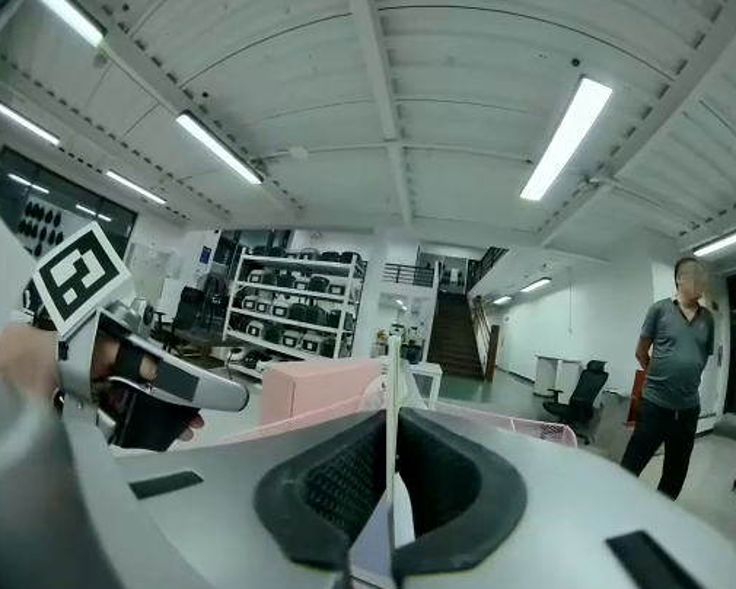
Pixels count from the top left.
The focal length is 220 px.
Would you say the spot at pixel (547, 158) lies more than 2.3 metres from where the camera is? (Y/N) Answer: N
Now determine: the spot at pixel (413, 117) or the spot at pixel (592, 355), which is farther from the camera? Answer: In this photo, of the spot at pixel (413, 117) and the spot at pixel (592, 355), the more distant one is the spot at pixel (592, 355).
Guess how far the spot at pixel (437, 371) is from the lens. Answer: The distance from the camera to the spot at pixel (437, 371) is 2.27 metres.
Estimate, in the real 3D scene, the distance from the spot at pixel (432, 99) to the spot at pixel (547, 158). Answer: The Euclidean distance from the spot at pixel (432, 99) to the spot at pixel (547, 158) measures 0.97 metres.
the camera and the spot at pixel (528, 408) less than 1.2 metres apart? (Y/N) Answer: N
